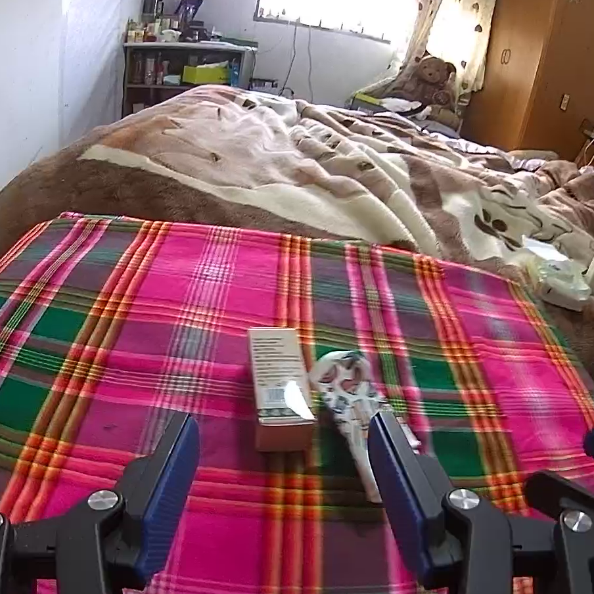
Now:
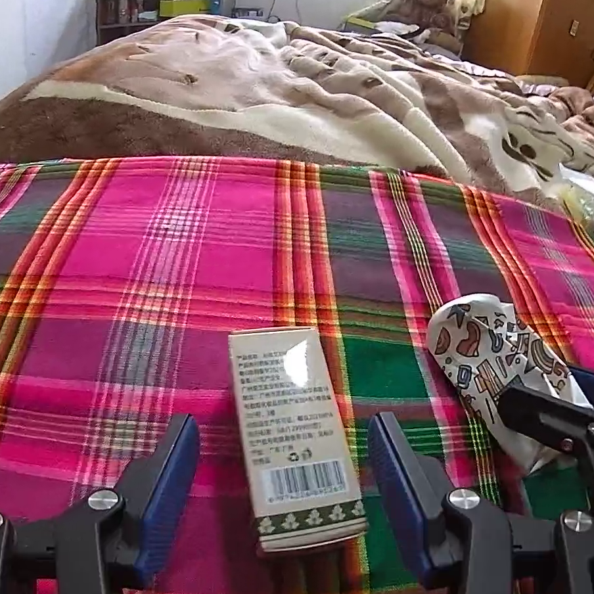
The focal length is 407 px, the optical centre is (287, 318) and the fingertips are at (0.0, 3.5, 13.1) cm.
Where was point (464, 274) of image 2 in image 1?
[404, 316]
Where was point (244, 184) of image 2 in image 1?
[257, 249]
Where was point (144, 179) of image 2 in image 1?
[189, 239]
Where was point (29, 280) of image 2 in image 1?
[114, 297]
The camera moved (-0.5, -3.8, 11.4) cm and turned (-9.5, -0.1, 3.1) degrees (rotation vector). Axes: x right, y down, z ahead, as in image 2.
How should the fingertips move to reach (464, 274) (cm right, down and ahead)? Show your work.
Match in image 1: (404, 316)
Lens distortion: too large to triangulate
Estimated depth ≈ 22.3 cm
Right of the camera ≈ 10.5 cm
Down from the camera ≈ -2.6 cm
Offset = (right, down, depth) - fingertips = (10.5, -2.6, 22.3) - (0.0, 3.5, 13.1) = (10.5, -6.1, 9.2) cm
Would closing now pinch that exact spot? no
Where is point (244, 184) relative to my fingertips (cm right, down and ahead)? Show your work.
Match in image 1: (257, 249)
Lens distortion: small
Without the rotation = (257, 249) rotated by (9.5, 0.1, -3.1) degrees = (251, 179)
Parallax in x = 251 - 244 = 7 px, too small to triangulate
Estimated depth ≈ 24.9 cm
Right of the camera ≈ -2.7 cm
Down from the camera ≈ -8.6 cm
Offset = (right, down, depth) - fingertips = (-2.7, -8.6, 24.9) - (0.0, 3.5, 13.1) = (-2.7, -12.1, 11.8) cm
Would closing now pinch that exact spot? no
